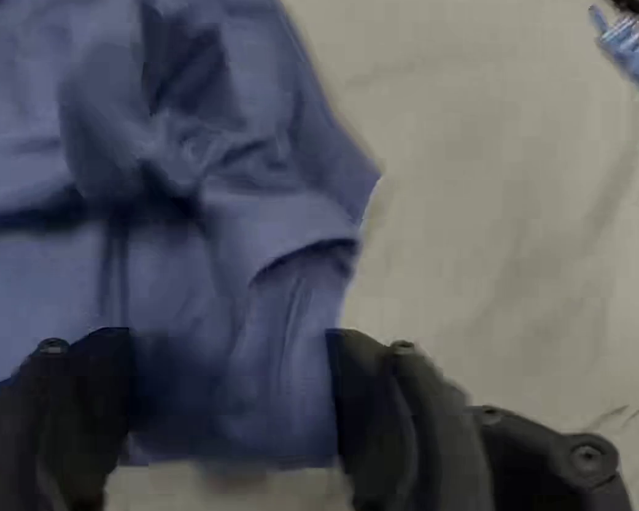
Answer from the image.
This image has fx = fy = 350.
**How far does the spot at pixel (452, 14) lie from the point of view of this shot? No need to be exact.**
22 centimetres, roughly.

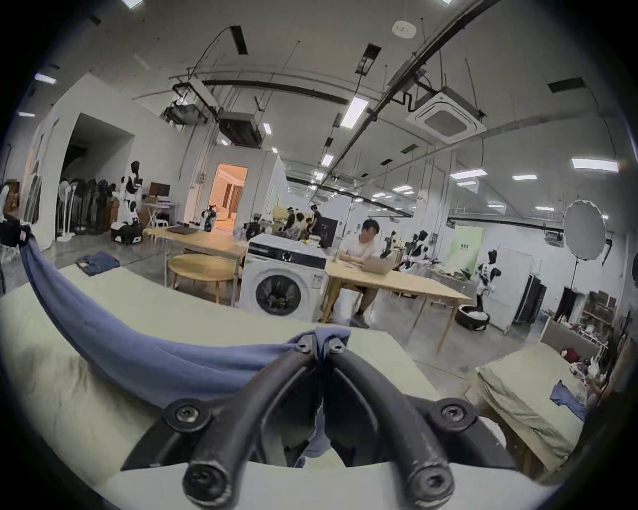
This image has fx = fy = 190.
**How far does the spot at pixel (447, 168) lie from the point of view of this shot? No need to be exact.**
547 centimetres, roughly.

